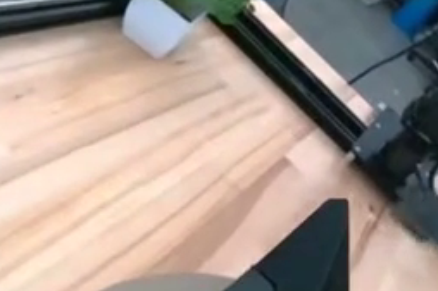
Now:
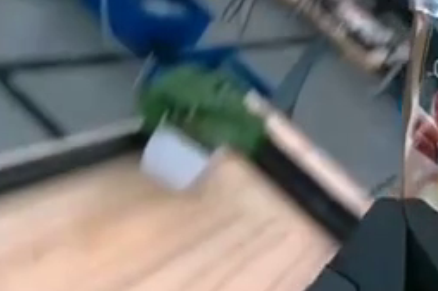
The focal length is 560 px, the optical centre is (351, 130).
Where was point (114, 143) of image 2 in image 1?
[94, 3]
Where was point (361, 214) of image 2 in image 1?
[341, 100]
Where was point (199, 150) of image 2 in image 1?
[179, 18]
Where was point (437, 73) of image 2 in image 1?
moved
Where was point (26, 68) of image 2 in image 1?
out of view
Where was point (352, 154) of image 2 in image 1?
[342, 62]
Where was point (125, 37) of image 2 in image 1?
out of view
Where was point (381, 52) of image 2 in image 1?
out of view
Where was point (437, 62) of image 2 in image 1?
moved
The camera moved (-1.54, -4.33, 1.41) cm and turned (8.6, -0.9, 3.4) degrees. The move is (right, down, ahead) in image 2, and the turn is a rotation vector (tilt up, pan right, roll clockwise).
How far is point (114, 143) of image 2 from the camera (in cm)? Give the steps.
In image 1: (94, 3)
Lens distortion: small
Without the rotation = (94, 3) rotated by (-8.6, 0.9, -3.4) degrees = (105, 104)
Disparity in y = 104 - 143 = -39 px
Pixels from centre = 104 - 130 = -26 px
Depth = (focal length · move down - pixels from centre · move ahead) / disparity = (560 · (-4.33) - (-26) · 1.41) / (-39) = (-2424.8 - (-36.66)) / (-39) = -2388.14 / (-39) = 61.2 cm
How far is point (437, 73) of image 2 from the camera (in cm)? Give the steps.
In image 1: it moved, so can't triangulate
Depth ≈ 12.6 cm
